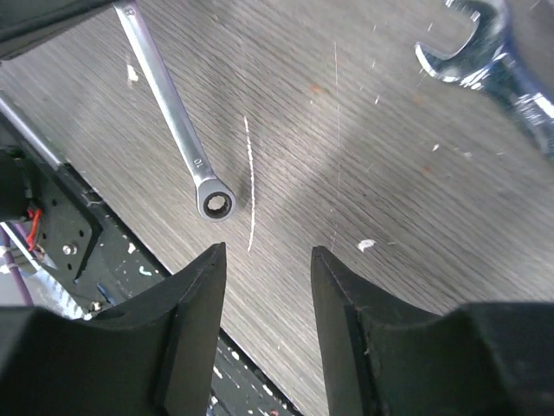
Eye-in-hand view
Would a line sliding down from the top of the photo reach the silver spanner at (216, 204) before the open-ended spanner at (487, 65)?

no

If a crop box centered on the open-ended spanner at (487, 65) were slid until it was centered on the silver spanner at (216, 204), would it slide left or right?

left

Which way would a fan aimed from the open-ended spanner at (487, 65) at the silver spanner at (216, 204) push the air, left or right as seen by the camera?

left

